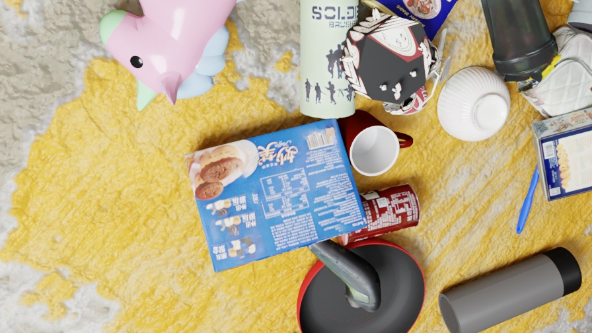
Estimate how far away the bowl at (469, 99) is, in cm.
92.3
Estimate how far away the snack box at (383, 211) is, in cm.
90.9
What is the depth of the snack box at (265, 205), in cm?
80.6
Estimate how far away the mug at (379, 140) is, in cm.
86.3
